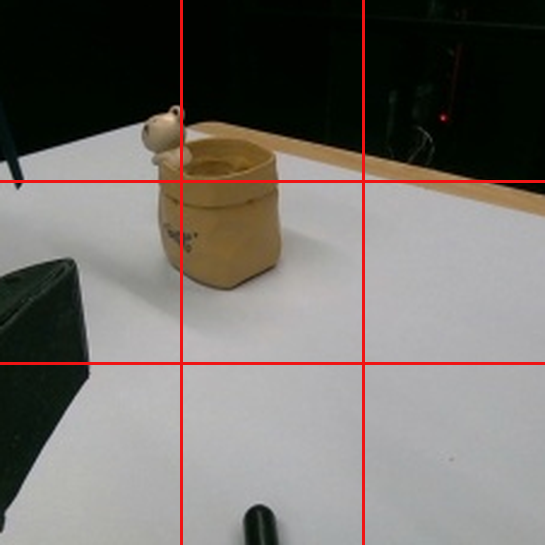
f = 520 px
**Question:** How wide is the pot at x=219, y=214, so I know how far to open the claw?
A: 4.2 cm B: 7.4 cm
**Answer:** B

